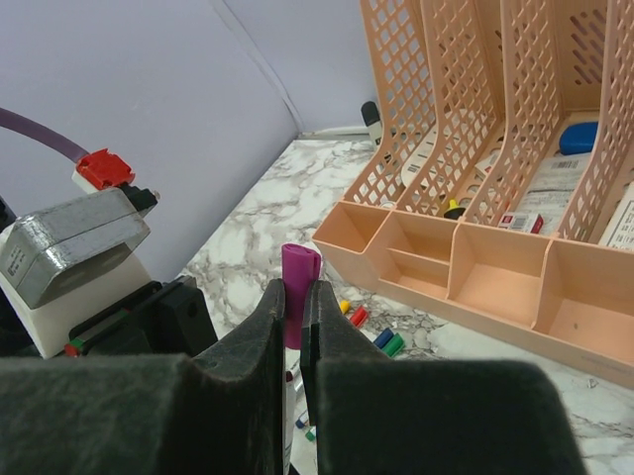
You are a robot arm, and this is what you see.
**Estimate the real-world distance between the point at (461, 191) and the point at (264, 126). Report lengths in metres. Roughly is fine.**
roughly 0.48 m

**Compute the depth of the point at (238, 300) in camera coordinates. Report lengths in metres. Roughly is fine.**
roughly 0.60 m

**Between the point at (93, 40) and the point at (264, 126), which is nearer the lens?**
the point at (93, 40)

